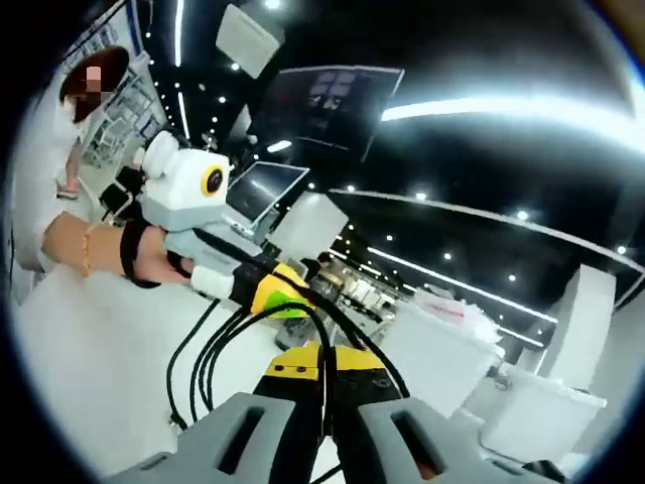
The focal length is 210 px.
Between the point at (x=168, y=199) and the point at (x=426, y=132), the object deeper in the scene is the point at (x=426, y=132).
From the lens, the point at (x=394, y=191) is about 144.2 inches away.
A string stretched from the point at (x=394, y=191) to the point at (x=231, y=357) would measure 148.7 inches.
The camera sees the point at (x=231, y=357) at a depth of 11.2 inches.
From the viewpoint of this photo, the point at (x=302, y=380) is 2.7 inches away.
From the look of it, the point at (x=373, y=375) is 2.9 inches from the camera.
